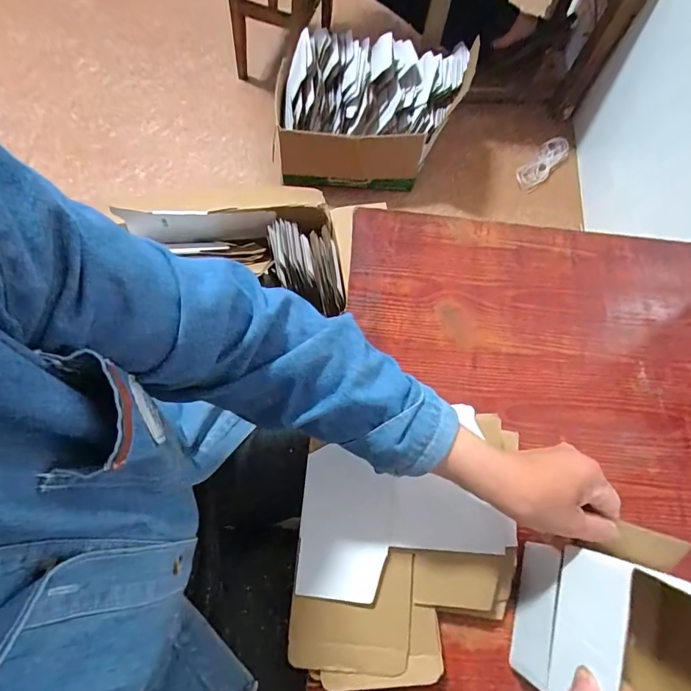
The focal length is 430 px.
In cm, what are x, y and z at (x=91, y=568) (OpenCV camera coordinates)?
(-14.4, 12.7, 24.4)

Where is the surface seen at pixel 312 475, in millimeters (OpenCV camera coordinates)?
(-35, 135, 444)

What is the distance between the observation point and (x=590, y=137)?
1.261 m

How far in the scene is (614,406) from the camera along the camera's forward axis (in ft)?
1.731

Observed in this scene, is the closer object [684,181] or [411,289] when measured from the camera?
[411,289]

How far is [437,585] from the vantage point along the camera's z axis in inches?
16.49

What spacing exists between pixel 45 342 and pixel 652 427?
24.05 inches

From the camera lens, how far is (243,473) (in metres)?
0.487

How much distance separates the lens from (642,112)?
1.160 meters

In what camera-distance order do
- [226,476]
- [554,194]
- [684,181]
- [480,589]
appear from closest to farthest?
[480,589], [226,476], [684,181], [554,194]

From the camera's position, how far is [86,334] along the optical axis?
0.706 ft

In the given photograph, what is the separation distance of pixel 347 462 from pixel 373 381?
0.150m

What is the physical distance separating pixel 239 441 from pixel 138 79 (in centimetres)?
139.8

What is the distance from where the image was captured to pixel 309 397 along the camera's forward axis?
1.052ft

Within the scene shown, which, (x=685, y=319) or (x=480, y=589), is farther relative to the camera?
(x=685, y=319)

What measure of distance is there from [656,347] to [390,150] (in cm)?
82.1

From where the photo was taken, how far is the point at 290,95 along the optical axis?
3.686 feet

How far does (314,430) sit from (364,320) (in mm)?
234

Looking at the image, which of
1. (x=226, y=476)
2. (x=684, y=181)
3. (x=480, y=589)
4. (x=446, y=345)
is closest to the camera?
(x=480, y=589)

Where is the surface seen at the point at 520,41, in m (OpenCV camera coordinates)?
(0.559, -0.969, 1.371)

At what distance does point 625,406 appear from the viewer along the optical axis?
528 millimetres

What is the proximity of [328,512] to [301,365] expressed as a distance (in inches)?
7.82

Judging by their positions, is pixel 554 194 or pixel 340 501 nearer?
pixel 340 501
